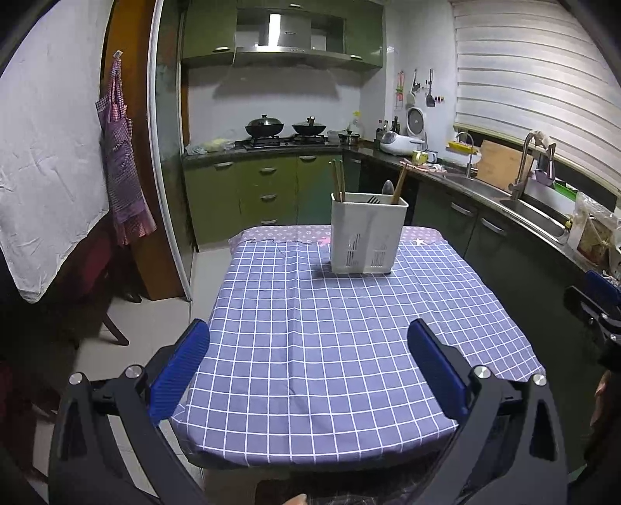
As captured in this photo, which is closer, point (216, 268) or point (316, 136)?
point (216, 268)

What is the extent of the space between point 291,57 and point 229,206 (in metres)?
1.358

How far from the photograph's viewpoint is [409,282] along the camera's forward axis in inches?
18.43

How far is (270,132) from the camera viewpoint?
1729mm

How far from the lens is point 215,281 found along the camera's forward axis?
158.3cm

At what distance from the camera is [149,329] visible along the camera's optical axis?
45.80 inches

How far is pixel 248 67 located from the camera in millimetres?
1623

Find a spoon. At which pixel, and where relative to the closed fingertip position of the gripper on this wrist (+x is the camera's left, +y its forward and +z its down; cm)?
(388,187), offset (-16.4, 32.5, -17.2)

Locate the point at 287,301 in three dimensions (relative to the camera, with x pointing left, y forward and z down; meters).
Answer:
(0.037, 0.426, 0.083)

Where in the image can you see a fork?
(373, 200)

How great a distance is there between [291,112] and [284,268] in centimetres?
203.4

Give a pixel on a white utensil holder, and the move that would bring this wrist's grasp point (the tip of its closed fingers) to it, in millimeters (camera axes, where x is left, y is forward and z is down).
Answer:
(367, 233), offset (-113, 313, -76)

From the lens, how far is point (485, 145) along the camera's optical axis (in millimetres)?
1105

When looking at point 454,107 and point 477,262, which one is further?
point 454,107

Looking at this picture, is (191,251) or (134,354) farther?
(191,251)

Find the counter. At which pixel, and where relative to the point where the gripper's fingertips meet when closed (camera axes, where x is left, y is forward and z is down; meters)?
(318, 350), offset (-0.016, 0.204, 0.106)

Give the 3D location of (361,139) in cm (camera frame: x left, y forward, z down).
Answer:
(-54.6, 220.3, -118.5)

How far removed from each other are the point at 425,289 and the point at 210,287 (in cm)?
142.2

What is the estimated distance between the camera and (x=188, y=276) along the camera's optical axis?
4.783 feet

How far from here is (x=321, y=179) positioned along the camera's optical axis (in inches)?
74.53

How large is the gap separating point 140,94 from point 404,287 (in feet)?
4.428
